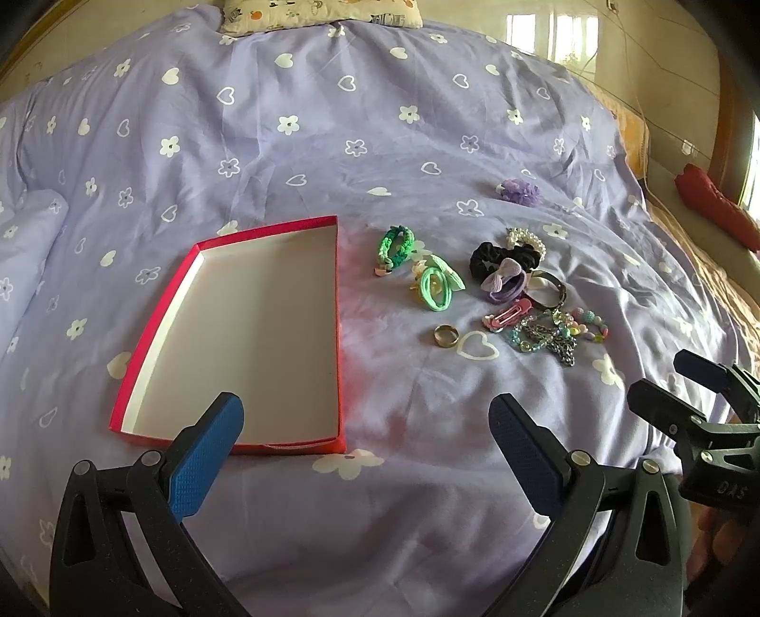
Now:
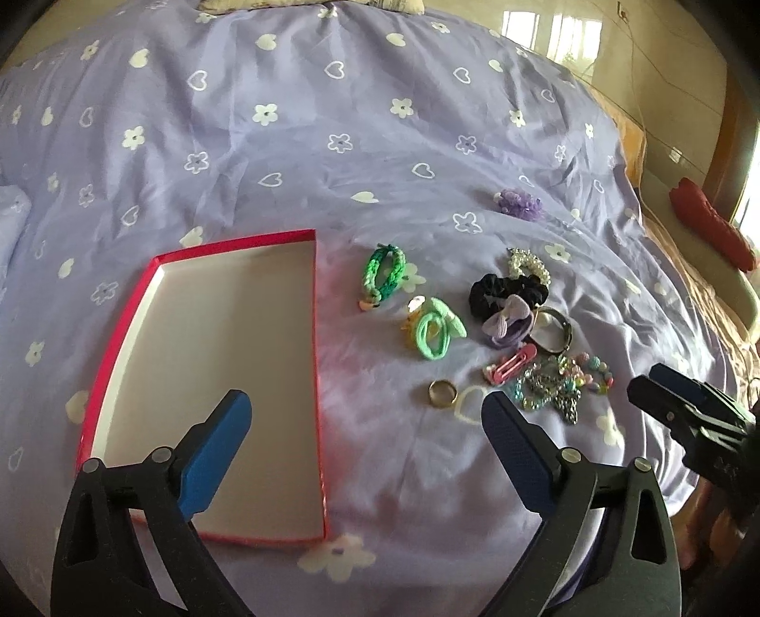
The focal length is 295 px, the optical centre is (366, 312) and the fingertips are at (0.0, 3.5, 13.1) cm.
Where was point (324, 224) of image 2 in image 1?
[343, 213]
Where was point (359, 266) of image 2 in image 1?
[374, 243]
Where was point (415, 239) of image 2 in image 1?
[422, 222]
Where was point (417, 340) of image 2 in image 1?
[422, 292]
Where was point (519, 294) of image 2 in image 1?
[513, 257]
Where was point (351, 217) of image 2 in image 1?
[366, 207]
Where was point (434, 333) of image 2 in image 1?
[438, 289]
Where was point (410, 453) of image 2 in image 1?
[417, 380]
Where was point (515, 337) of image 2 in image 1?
[511, 292]
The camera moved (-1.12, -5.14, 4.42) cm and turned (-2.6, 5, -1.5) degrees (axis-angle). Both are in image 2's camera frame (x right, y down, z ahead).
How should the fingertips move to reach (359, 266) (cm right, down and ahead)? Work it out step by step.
Match in image 1: (374, 243)
Lens distortion: small
With the camera's turn undone = (374, 243) rotated by (2.6, -5, 1.5) degrees = (350, 229)
Parallax in y = 229 − 266 = -37 px
Pixels from centre = 229 − 312 = -83 px
Depth = (focal length × move down − pixels from centre × move ahead) / parallax = (295 × (-5.14) − (-83) × 4.42) / (-37) = (-1516.3 − (-366.86)) / (-37) = -1149.44 / (-37) = 31.1 cm
Right of the camera = (x − centre x) × depth / focal length = (359 − 366) × 31.1 / 295 = -0.7 cm
Down from the camera = (y − centre y) × depth / focal length = (266 − 312) × 31.1 / 295 = -4.8 cm
From the fingertips = (right, down, depth) − fingertips = (-0.7, -4.8, 31.1) − (0.0, 3.5, 13.1) = (-0.7, -8.3, 18.0) cm
If I closed now, would that point be between the fingertips? no
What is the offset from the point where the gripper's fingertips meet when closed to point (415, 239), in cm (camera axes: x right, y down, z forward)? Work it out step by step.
Match in image 1: (422, 222)
Lens distortion: too large to triangulate
Depth ≈ 33.0 cm
Right of the camera ≈ 5.7 cm
Down from the camera ≈ -8.5 cm
From the fingertips = (right, down, depth) − fingertips = (5.7, -8.5, 33.0) − (0.0, 3.5, 13.1) = (5.7, -12.0, 19.9) cm
If I closed now, would that point be between the fingertips? no
